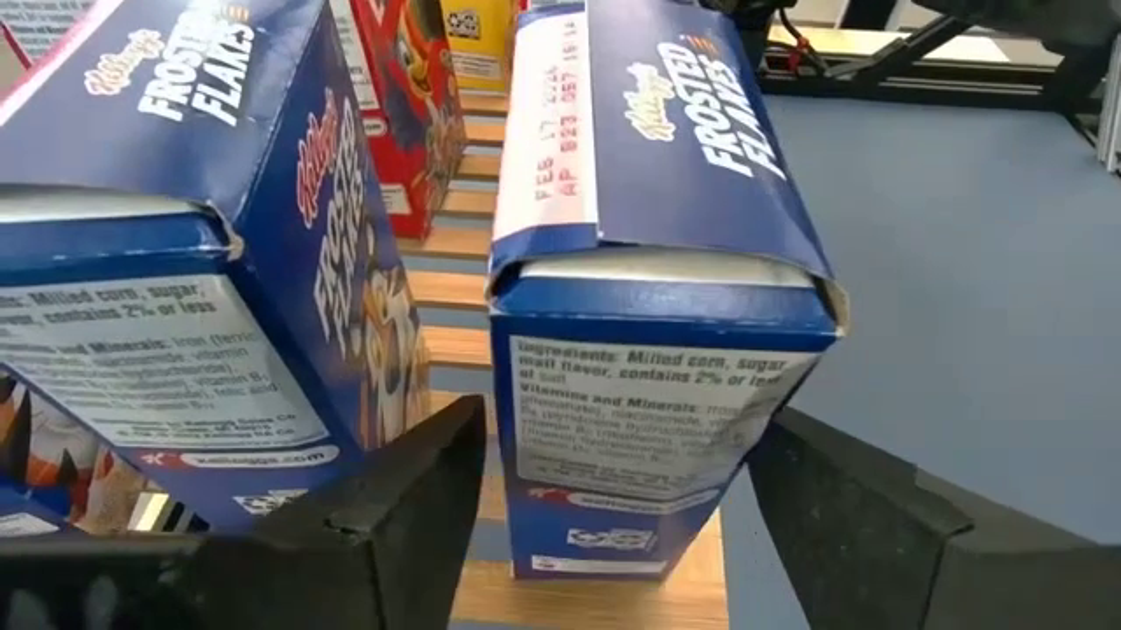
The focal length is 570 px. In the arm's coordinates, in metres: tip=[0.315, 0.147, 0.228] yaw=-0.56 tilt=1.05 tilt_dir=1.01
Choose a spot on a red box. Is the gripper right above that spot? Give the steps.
Red box: pixel (414, 116)
Going straight down, the gripper lands at: (618, 419)
Error right in the image ≈ -0.067 m
Error up in the image ≈ 0.140 m
Image right, in the arm's axes = (cos(yaw), sin(yaw)) = (cos(-0.56), sin(-0.56)) = (0.847, -0.531)
Image up, in the arm's axes = (-sin(yaw), cos(yaw)) = (0.531, 0.847)
Move = error right × image right + error up × image up = -0.067 × (0.847, -0.531) + 0.140 × (0.531, 0.847) = (0.018, 0.154) m
Target = tip + move = (0.315, 0.147) + (0.018, 0.154) = (0.333, 0.301) m
Distance to move = √(0.018² + 0.154²) = 0.155 m
Lined up (within 0.02 m)? 0.155 ≥ 0.02, so no
